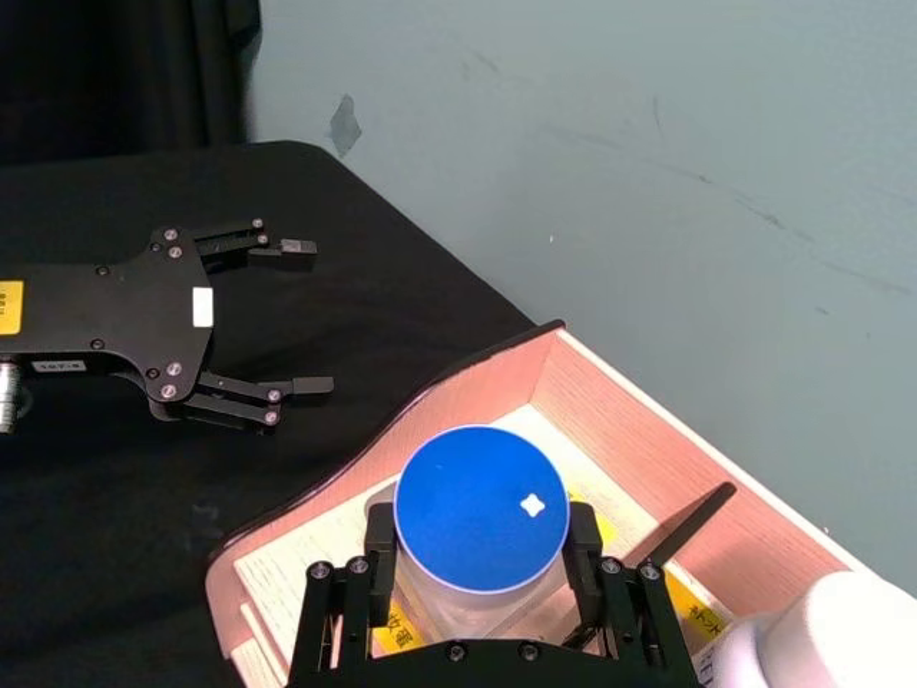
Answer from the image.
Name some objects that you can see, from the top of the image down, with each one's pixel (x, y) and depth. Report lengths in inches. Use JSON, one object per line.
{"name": "pink wooden box", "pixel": [758, 553], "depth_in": 9.3}
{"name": "white plastic bottle", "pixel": [848, 629], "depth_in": 5.0}

